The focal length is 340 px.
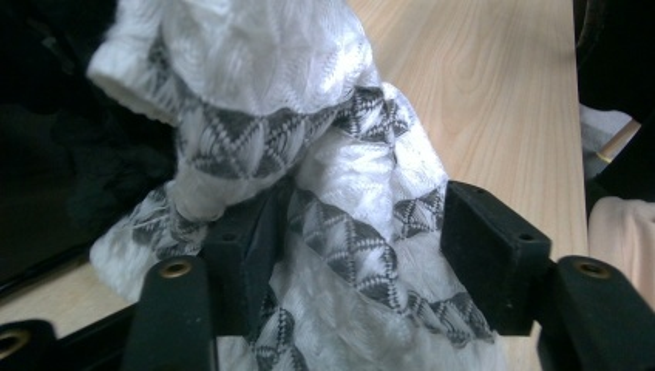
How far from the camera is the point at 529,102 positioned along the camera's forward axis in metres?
0.197

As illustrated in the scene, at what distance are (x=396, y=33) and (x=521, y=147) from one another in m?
0.100

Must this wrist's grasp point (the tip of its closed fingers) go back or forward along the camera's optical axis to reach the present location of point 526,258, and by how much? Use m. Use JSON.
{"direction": "back", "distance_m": 0.046}

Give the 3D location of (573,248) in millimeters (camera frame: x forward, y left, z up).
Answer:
(144, -107, -27)

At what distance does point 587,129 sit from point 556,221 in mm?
1454

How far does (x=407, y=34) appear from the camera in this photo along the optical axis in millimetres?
208

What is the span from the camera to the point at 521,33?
0.246 meters

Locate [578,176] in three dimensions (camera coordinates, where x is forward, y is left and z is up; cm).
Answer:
(17.0, -12.8, 0.5)

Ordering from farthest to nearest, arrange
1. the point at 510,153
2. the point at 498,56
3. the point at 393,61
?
the point at 498,56 > the point at 393,61 > the point at 510,153

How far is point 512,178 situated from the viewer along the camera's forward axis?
158 mm

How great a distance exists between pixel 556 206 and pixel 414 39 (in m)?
0.125

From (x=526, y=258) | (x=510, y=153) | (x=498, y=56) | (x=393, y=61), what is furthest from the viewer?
(x=498, y=56)

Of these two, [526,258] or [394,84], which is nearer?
[526,258]

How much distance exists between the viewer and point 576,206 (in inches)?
6.23

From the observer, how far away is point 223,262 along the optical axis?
0.231ft

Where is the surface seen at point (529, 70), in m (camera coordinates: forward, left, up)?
(0.219, -0.132, 0.076)

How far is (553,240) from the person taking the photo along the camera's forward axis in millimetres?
142

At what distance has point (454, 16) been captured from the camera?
0.236m

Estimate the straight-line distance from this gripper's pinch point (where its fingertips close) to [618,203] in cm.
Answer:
21.7

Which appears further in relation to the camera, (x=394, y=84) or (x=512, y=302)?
(x=394, y=84)

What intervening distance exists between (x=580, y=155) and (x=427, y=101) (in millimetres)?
89

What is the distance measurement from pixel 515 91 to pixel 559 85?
4.3cm

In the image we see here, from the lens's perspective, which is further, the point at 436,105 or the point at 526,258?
the point at 436,105

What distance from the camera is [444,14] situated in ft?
0.766

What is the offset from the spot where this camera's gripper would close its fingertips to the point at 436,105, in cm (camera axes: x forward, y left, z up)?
(6.2, -4.7, 4.9)

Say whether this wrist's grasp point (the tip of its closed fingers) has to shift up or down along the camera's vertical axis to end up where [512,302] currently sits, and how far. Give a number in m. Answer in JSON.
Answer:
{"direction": "down", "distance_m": 0.017}
